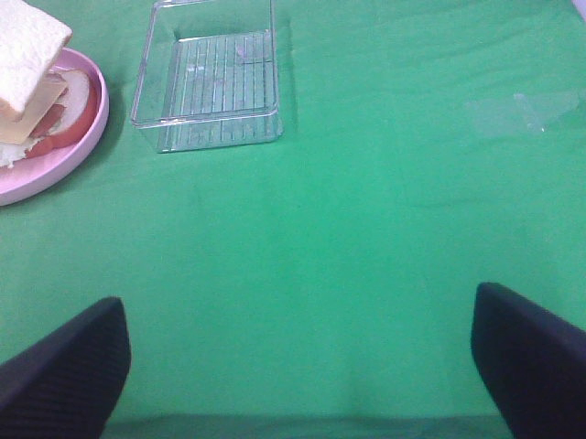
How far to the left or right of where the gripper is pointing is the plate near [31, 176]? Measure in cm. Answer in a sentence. The lateral offset of the plate near [31, 176] from the gripper fingertips is 23.5cm left.
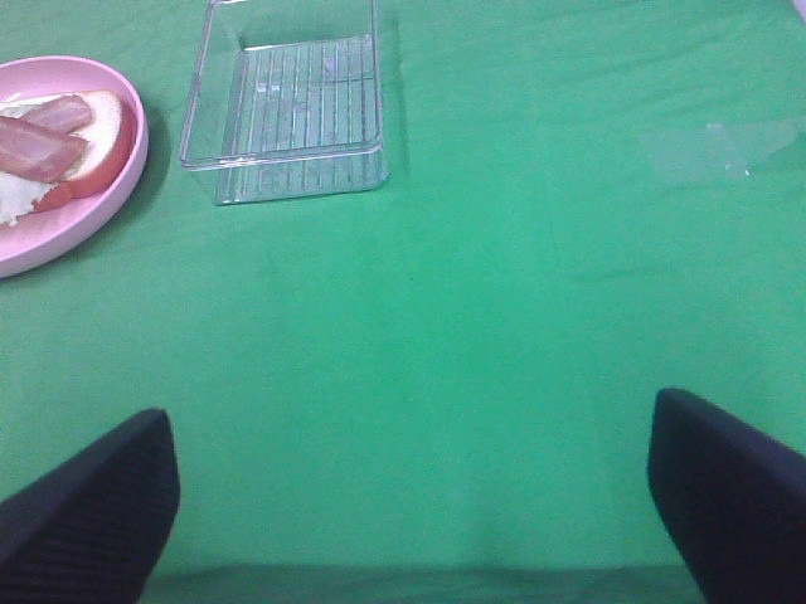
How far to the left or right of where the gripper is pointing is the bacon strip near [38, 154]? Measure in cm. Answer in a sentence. The lateral offset of the bacon strip near [38, 154] from the gripper fingertips is 24.2cm left.
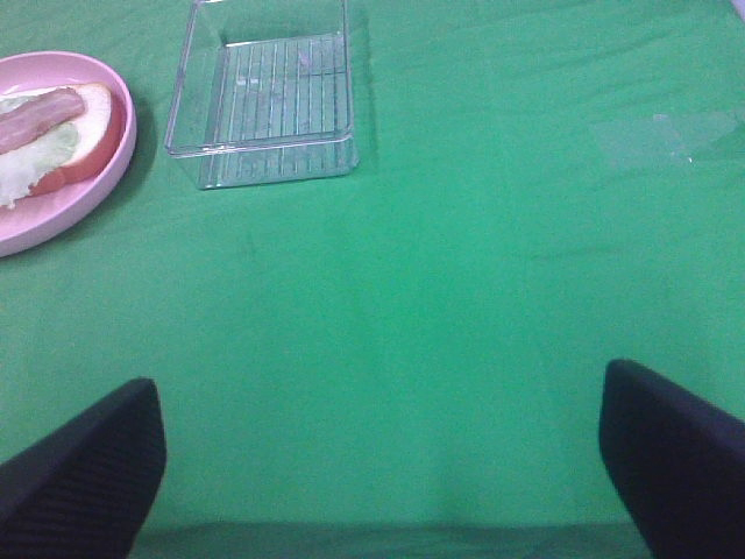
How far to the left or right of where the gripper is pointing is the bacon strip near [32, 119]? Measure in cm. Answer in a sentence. The lateral offset of the bacon strip near [32, 119] from the gripper fingertips is 25.1cm left.
